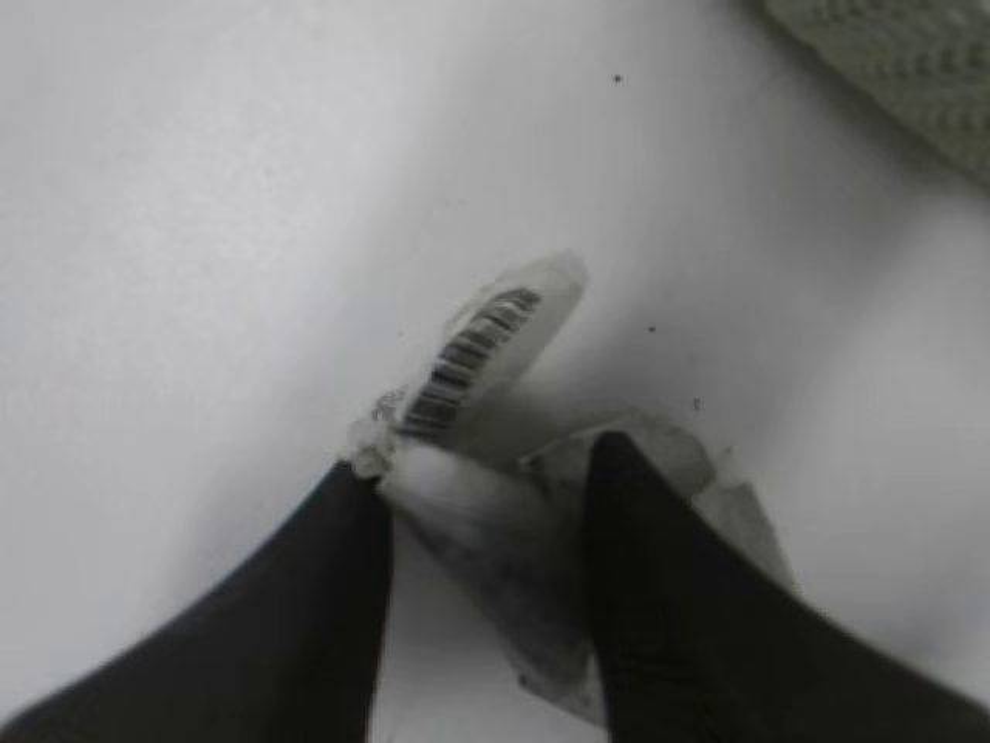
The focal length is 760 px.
Question: Distance between end-effector fingertips and the waste paper located at column 495, row 349? Don't use digits.
Answer: three centimetres

